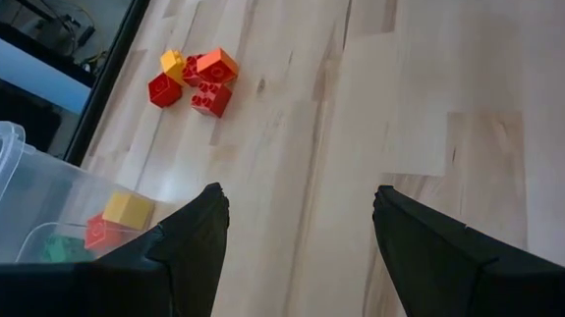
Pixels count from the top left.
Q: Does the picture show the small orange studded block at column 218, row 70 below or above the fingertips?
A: above
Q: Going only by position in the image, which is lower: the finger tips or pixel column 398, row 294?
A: pixel column 398, row 294
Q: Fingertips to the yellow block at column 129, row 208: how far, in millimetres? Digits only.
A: 265
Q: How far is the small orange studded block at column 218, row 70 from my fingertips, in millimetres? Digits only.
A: 261
